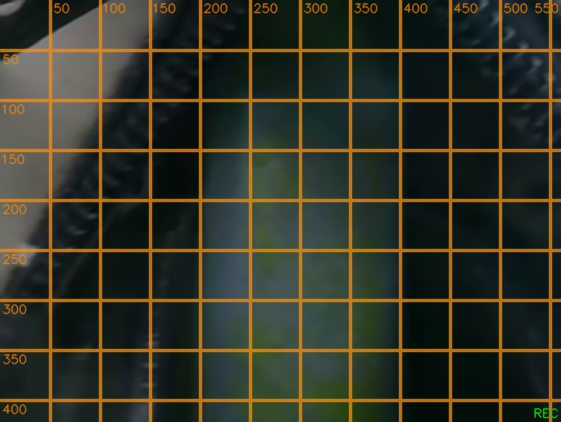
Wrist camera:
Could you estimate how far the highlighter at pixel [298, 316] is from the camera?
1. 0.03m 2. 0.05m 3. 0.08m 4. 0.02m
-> 3. 0.08m
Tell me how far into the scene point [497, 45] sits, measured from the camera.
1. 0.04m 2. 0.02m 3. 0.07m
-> 3. 0.07m
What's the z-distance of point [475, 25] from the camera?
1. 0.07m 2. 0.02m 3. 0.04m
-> 1. 0.07m
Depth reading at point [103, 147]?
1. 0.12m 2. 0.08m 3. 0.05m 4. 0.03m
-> 2. 0.08m
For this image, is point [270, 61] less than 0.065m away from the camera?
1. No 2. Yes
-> 1. No
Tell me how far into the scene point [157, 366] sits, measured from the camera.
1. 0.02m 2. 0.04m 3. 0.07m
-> 3. 0.07m
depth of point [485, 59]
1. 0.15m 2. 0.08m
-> 2. 0.08m
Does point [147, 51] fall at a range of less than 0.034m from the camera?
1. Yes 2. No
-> 2. No
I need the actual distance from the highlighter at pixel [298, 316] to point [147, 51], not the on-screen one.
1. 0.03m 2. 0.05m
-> 1. 0.03m
